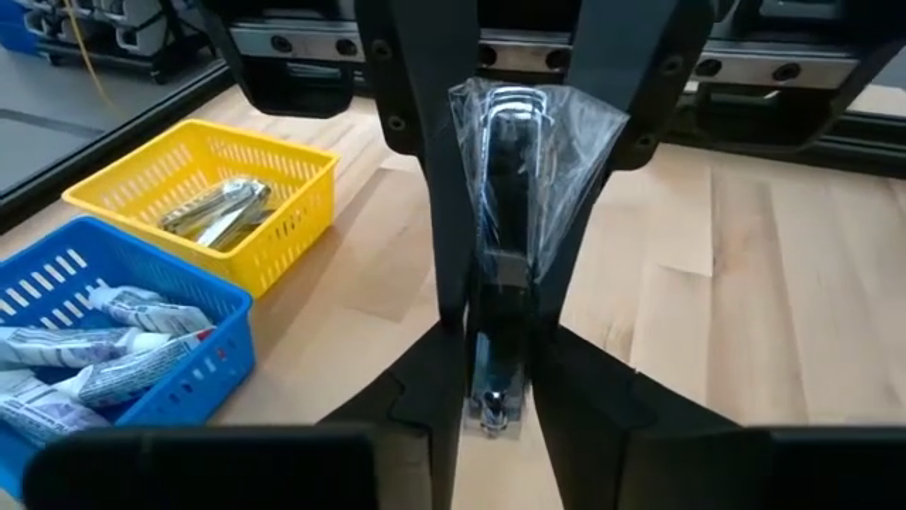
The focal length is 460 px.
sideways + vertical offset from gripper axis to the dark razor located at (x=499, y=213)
left by 0.2 cm, then up by 3.3 cm
